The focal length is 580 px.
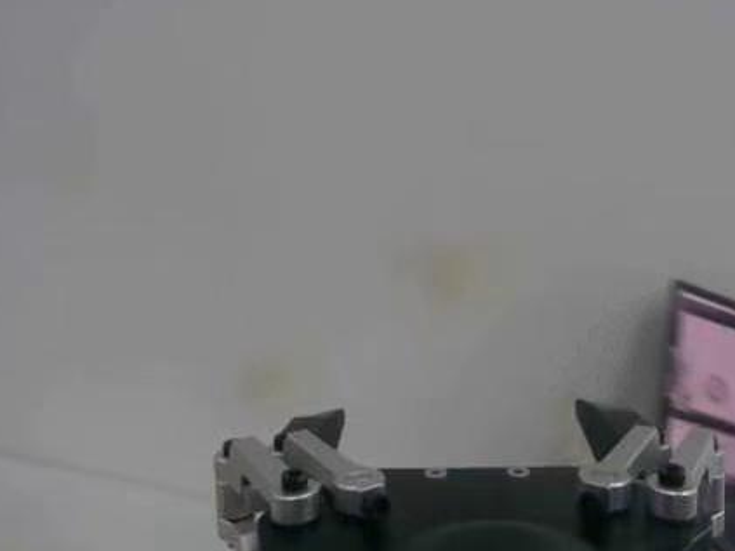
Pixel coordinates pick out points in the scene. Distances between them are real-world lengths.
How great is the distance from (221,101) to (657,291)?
22.59 inches

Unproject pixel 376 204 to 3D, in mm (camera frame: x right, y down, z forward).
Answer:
(12, -82, 667)

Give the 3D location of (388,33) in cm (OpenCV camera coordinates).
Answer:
(2.5, -27.5, 65.9)

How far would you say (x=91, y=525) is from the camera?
552 mm

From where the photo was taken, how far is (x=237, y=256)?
2.148 ft

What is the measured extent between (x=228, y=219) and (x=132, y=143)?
0.12m

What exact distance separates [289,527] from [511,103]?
24.63 inches

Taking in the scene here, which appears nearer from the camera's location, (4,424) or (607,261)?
(4,424)

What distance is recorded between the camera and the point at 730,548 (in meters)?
0.48

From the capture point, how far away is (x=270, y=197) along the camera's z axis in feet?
2.15

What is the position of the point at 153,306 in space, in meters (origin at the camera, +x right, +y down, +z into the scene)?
(-0.226, 0.034, 0.649)

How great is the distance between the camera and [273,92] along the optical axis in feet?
2.13

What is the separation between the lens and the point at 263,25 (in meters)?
0.65

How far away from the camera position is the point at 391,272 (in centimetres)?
67.2

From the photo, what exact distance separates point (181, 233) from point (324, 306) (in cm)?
17.1

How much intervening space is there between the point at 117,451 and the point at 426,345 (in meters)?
0.35

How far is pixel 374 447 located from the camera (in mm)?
678

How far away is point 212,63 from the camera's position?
64.4 centimetres

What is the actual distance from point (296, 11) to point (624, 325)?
0.54m
